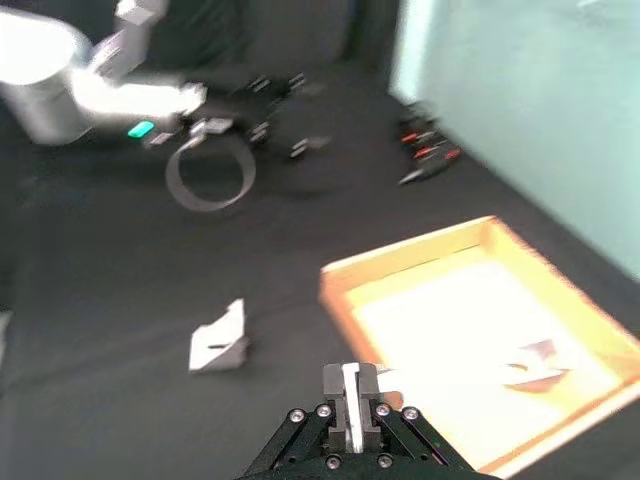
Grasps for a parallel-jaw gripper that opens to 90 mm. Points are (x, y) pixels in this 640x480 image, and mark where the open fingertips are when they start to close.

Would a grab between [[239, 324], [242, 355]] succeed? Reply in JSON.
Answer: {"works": false, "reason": "too_narrow"}

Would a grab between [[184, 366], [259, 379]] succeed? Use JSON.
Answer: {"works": false, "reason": "slips"}

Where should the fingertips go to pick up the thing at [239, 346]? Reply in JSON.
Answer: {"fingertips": [[211, 379], [245, 311]]}

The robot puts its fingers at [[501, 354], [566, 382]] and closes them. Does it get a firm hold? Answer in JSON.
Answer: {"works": true}

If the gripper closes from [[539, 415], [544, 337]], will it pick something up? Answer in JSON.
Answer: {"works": true}

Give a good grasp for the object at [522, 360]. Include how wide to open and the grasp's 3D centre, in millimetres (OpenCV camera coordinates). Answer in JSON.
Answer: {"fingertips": [[509, 326], [569, 416]], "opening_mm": 83, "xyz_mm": [181, 105, 325]}

